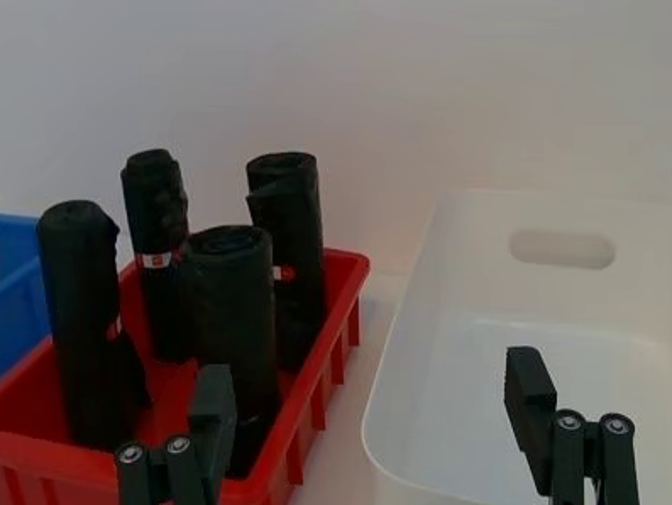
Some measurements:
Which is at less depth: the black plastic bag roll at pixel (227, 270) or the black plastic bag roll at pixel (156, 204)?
the black plastic bag roll at pixel (227, 270)
